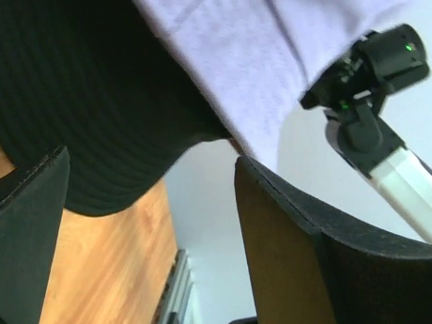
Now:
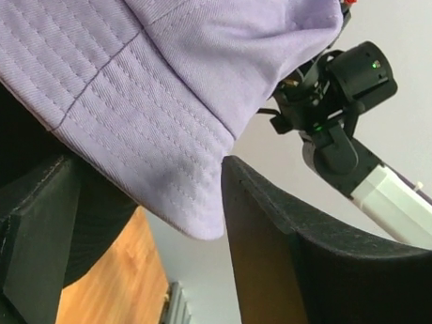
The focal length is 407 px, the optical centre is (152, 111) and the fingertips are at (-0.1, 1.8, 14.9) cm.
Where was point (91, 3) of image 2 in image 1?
out of view
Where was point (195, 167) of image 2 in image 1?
[273, 102]
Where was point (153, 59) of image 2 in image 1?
out of view
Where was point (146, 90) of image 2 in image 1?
[245, 19]
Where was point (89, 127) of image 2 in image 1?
[194, 41]
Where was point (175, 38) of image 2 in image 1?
out of view
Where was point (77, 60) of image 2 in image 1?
out of view
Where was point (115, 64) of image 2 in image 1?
out of view
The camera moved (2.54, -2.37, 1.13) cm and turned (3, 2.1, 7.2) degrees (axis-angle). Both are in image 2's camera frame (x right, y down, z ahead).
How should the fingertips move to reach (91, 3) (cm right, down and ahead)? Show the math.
Same point in image 1: out of view, so can't triangulate
Depth ≈ 13.2 cm
Right of the camera = (x − centre x) × depth ÷ focal length = (91 − 152) × 13.2 ÷ 407 = -2.0 cm
Down from the camera = (y − centre y) × depth ÷ focal length = (3 − 111) × 13.2 ÷ 407 = -3.5 cm
Offset = (right, down, depth) − fingertips = (-2.0, -3.5, 13.2) − (-0.1, 1.8, 14.9) = (-1.9, -5.3, -1.7) cm
Between the fingers? no
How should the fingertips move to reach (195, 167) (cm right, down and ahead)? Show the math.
Same point in image 1: (273, 102)
Lens distortion: small
Corrected for the turn = (273, 102) rotated by (-3, -2.1, -7.2) degrees = (256, 109)
Parallax in x = 256 − 195 = 61 px
Pixels from centre = 256 − 152 = 104 px
Depth = (focal length × move right − pixels from centre × move ahead) ÷ parallax = (407 × 2.54 − 104 × 1.13) ÷ 61 = (1033.78 − 117.52) ÷ 61 = 916.26 ÷ 61 = 15.0 cm
Right of the camera = (x − centre x) × depth ÷ focal length = (195 − 152) × 15.0 ÷ 407 = 1.6 cm
Down from the camera = (y − centre y) × depth ÷ focal length = (167 − 111) × 15.0 ÷ 407 = 2.1 cm
Offset = (right, down, depth) − fingertips = (1.6, 2.1, 15.0) − (-0.1, 1.8, 14.9) = (1.7, 0.3, 0.1) cm
Between the fingers? yes
